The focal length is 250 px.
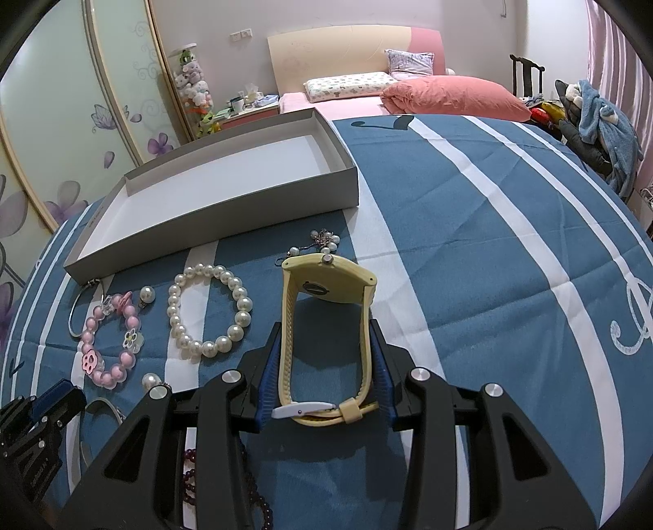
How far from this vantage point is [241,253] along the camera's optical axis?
7.01 inches

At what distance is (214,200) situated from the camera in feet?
0.763

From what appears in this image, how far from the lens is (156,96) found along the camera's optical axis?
125.4cm

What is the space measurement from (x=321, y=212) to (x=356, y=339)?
0.104m

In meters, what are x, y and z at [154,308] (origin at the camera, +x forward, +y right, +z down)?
(0.156, -0.129, 0.033)

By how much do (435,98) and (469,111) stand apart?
0.557 feet

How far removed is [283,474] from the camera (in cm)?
8.5

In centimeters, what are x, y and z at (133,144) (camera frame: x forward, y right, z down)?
(104.8, -115.7, -72.2)

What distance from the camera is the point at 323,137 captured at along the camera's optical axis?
0.272 meters

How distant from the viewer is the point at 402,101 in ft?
3.238

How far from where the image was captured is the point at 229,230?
18.6 cm

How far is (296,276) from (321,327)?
3.3 cm

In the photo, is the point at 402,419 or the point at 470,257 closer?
the point at 402,419

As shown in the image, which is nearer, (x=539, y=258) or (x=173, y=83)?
(x=539, y=258)

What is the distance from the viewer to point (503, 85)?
162.2cm

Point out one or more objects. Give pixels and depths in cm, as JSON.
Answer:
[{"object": "cream-yellow watch", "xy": [326, 314], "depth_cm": 13.8}]

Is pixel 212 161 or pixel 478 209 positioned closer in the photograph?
pixel 478 209

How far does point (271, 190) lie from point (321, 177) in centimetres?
3.6
